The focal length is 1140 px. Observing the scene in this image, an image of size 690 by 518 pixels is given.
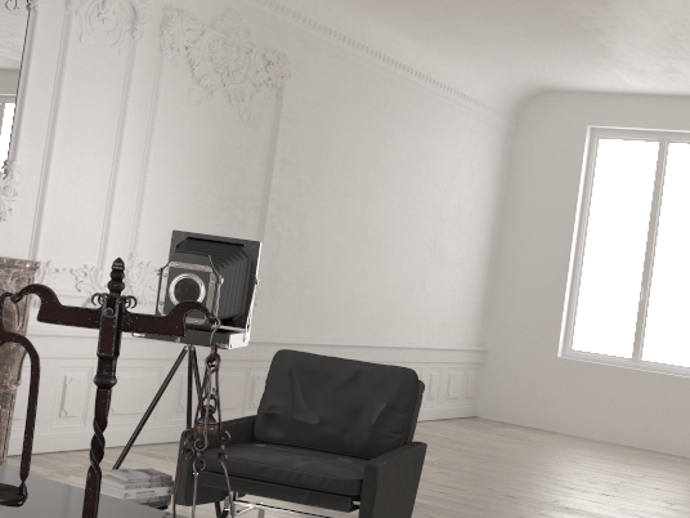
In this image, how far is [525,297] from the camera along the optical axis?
12.9m

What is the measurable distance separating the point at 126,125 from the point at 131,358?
163 centimetres

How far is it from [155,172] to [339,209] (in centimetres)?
241

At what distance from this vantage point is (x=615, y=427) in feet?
39.9

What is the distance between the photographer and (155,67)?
26.4ft

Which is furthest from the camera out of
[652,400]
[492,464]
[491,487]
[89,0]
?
[652,400]

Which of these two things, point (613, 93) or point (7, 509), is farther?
point (613, 93)

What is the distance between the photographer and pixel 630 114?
12.4m

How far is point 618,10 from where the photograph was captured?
9.04m

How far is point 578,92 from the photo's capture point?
1270cm

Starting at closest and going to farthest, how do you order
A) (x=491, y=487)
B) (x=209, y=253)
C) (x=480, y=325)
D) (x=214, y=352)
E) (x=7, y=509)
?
(x=214, y=352)
(x=7, y=509)
(x=209, y=253)
(x=491, y=487)
(x=480, y=325)

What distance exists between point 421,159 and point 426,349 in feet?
6.57

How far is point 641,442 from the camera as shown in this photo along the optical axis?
12.0m

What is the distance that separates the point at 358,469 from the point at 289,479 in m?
0.36

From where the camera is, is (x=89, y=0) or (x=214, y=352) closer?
(x=214, y=352)

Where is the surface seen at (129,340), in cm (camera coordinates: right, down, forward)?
(-149, 57, 809)

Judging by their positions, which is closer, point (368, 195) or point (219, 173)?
point (219, 173)

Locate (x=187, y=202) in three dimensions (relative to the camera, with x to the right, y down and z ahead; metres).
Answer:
(-1.15, -0.41, 8.47)

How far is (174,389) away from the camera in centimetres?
856

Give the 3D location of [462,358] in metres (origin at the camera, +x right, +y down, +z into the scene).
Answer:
(1.31, 1.10, 12.55)

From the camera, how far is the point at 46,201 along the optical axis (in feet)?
24.0

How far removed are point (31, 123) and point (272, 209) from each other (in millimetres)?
2580

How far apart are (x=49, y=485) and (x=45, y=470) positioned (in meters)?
4.82
